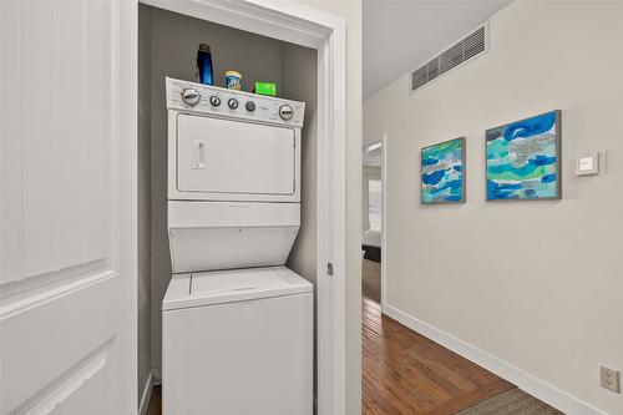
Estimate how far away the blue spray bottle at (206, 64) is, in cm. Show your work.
Edges: (202, 43), (206, 84)
Physical size ≈ 22.5 cm
Size in the image = √((206 − 202)² + (84 − 43)²) = 41 px
Focal length ≈ 280 px
Distance from the camera = focal length × physical size ÷ size in the image = 280 × 22.5 ÷ 41 = 153.7 cm
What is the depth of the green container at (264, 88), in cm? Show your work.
Edges: (253, 87), (277, 90)
Physical size ≈ 12.9 cm
Size in the image = √((277 − 253)² + (90 − 87)²) = 24 px
Distance from the camera = focal length × physical size ÷ size in the image = 280 × 12.9 ÷ 24 = 150.5 cm
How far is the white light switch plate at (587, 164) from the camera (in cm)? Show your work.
Edges: (575, 164), (599, 164)
Physical size ≈ 13.6 cm
Size in the image = 599 − 575 = 24 px
Distance from the camera = focal length × physical size ÷ size in the image = 280 × 13.6 ÷ 24 = 158.7 cm
